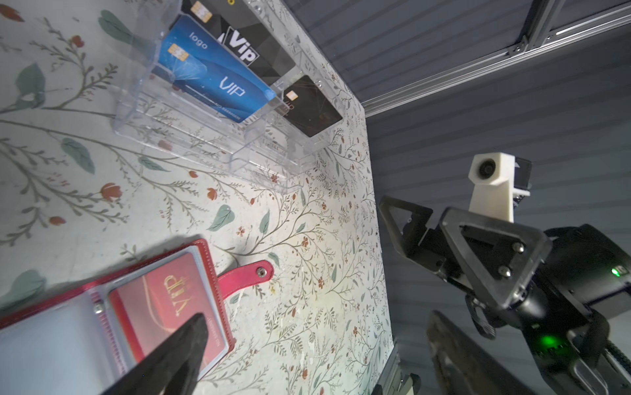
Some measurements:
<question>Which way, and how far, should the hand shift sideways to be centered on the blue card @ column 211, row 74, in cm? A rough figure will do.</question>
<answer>Left: 8 cm</answer>
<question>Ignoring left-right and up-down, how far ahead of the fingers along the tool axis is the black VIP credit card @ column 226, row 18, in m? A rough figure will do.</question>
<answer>0.13 m</answer>
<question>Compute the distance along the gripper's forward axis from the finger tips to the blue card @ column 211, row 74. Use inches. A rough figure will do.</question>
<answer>5 in</answer>
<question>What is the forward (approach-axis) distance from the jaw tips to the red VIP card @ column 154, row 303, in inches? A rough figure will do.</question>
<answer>2 in</answer>
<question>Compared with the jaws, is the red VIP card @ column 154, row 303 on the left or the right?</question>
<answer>Left</answer>
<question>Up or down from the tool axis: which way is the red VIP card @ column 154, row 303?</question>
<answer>Down</answer>
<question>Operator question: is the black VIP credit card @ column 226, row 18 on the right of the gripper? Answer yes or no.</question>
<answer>No</answer>
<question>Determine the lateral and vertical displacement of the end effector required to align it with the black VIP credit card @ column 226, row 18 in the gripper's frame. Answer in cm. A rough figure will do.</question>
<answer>Left: 6 cm, then up: 12 cm</answer>
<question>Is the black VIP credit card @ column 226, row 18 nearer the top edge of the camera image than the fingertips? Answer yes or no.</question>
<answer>Yes</answer>
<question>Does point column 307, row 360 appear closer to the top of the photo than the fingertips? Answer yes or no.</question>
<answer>No</answer>
